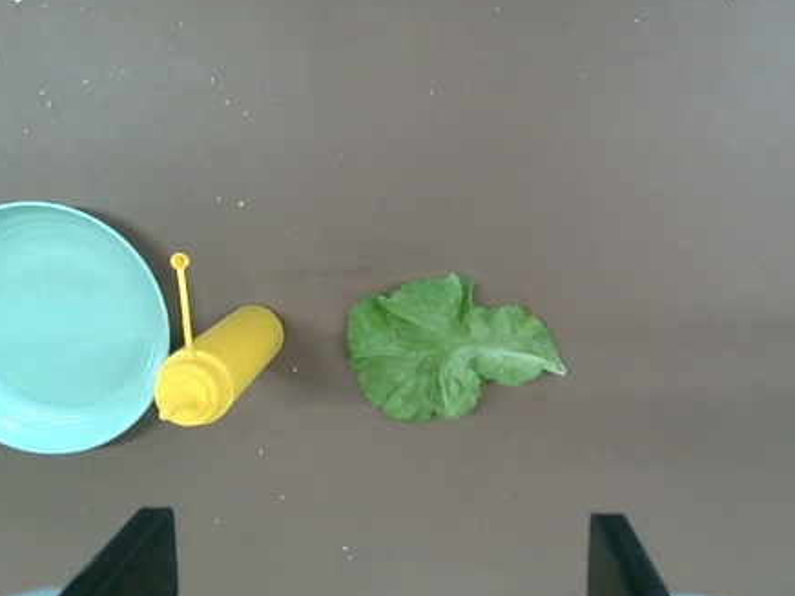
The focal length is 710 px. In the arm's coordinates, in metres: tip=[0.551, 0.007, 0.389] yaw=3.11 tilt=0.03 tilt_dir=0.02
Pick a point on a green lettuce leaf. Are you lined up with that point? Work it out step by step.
Green lettuce leaf: at (440, 347)
Spot straight below the gripper: (429, 294)
Error right in the image ≈ 0.007 m
Error up in the image ≈ -0.043 m
Image right, in the arm's axes = (cos(yaw), sin(yaw)) = (cos(3.11), sin(3.11)) = (-1.000, 0.032)
Image up, in the arm's axes = (-sin(yaw), cos(yaw)) = (-0.032, -1.000)
Move = error right × image right + error up × image up = 0.007 × (-1.000, 0.032) + (-0.043) × (-0.032, -1.000) = (-0.006, 0.043) m
Goal = tip + move = (0.551, 0.007) + (-0.006, 0.043) = (0.545, 0.050) m
Distance to move = √((-0.006)² + 0.043²) = 0.043 m
Lined up (within 0.02 m)? 0.043 ≥ 0.02, so no
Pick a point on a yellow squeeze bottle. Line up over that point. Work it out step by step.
Yellow squeeze bottle: at (221, 363)
Spot straight below the gripper: (429, 294)
Error right in the image ≈ -0.122 m
Error up in the image ≈ -0.023 m
Image right, in the arm's axes = (cos(yaw), sin(yaw)) = (cos(3.11), sin(3.11)) = (-1.000, 0.032)
Image up, in the arm's axes = (-sin(yaw), cos(yaw)) = (-0.032, -1.000)
Move = error right × image right + error up × image up = -0.122 × (-1.000, 0.032) + (-0.023) × (-0.032, -1.000) = (0.123, 0.019) m
Goal = tip + move = (0.551, 0.007) + (0.123, 0.019) = (0.674, 0.026) m
Distance to move = √(0.123² + 0.019²) = 0.124 m
Lined up to begin with (within 0.02 m)? 0.124 ≥ 0.02, so no
